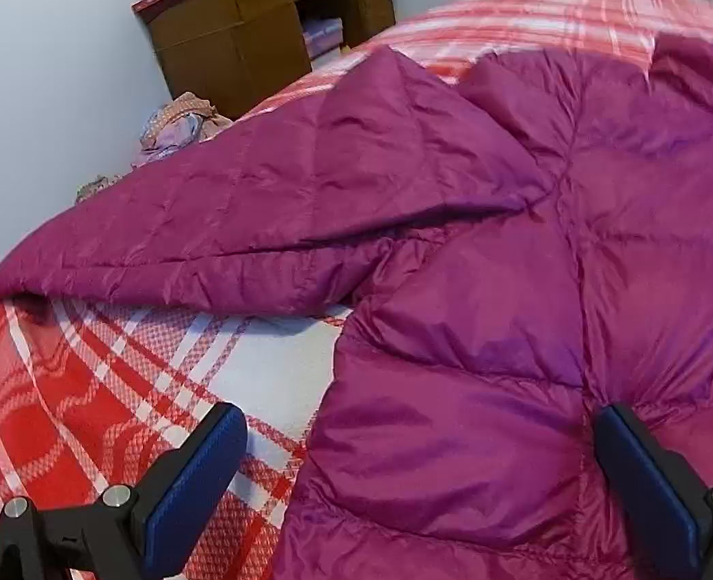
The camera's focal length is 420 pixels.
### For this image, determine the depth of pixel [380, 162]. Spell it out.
Sixteen centimetres.

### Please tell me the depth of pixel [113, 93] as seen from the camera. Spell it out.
One hundred forty-one centimetres.

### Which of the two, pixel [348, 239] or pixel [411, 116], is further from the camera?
Pixel [411, 116].

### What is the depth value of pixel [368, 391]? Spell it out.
Eleven centimetres.

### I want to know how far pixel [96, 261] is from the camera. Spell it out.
Twenty centimetres.

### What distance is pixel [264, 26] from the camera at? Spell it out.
One hundred twenty-nine centimetres.

